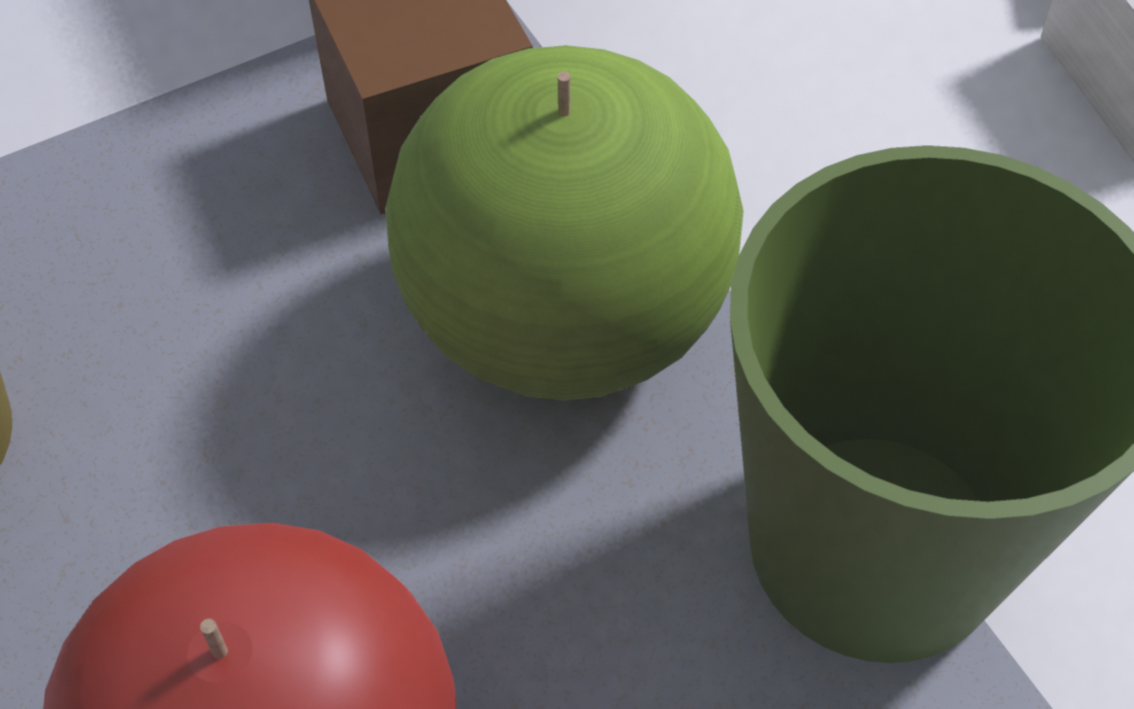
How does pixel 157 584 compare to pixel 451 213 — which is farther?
pixel 451 213

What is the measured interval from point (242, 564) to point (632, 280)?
96 millimetres

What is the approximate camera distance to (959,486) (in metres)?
0.350

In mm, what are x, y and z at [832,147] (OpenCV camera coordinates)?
(68, -53, 410)

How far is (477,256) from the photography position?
0.316m

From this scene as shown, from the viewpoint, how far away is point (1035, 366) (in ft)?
1.038

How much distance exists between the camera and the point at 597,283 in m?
0.315

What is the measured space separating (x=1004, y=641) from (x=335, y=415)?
6.11 inches

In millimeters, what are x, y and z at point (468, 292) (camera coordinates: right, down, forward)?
(-20, -12, 320)

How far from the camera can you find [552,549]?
0.346 m

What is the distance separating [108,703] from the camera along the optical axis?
0.851ft

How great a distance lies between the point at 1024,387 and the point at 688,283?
0.233 ft

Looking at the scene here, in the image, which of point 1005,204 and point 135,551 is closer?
point 1005,204

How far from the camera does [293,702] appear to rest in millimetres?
257

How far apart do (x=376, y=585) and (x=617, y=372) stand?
78mm

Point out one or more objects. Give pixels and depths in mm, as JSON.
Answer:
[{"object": "cup", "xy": [928, 388], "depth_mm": 341}]

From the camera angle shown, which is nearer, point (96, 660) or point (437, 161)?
point (96, 660)

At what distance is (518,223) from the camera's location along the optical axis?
1.026 ft
